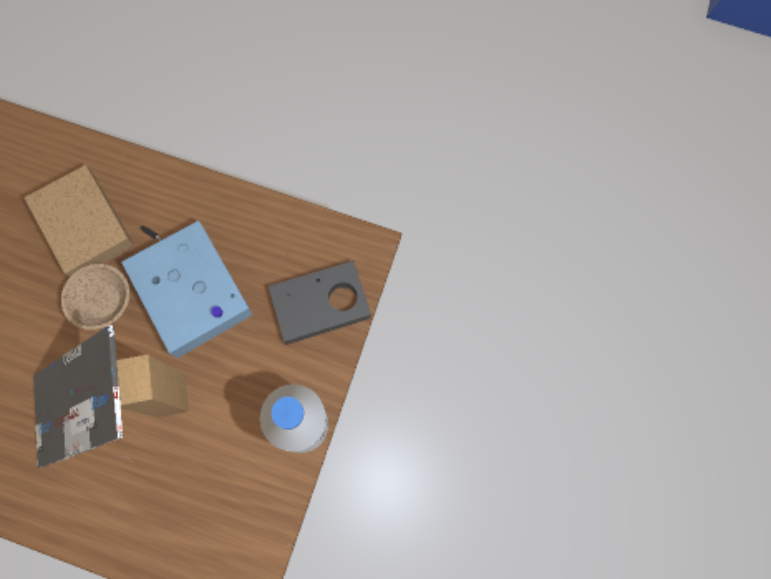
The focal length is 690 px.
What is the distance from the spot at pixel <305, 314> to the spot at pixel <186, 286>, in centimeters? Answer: 15 cm
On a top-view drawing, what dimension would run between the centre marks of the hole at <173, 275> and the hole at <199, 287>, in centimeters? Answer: 4 cm
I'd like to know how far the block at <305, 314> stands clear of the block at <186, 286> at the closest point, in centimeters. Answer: 3 cm
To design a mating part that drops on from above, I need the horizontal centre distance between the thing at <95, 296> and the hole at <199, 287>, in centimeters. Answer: 13 cm
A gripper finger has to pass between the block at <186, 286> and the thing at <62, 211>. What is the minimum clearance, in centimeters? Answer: 3 cm
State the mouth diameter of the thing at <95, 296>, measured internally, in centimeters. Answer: 8 cm
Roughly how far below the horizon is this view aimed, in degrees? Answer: 76°
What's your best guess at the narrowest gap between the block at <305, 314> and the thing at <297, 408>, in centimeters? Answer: 7 cm
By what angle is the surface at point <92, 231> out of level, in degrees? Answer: 0°
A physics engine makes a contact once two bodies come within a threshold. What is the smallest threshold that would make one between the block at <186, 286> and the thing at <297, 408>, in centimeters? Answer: 12 cm
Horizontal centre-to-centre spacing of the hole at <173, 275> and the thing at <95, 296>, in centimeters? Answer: 10 cm
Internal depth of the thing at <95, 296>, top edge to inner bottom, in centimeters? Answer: 2 cm
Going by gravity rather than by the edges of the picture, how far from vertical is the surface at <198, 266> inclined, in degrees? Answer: 90°
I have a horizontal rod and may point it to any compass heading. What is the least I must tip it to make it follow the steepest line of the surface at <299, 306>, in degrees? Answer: 0°
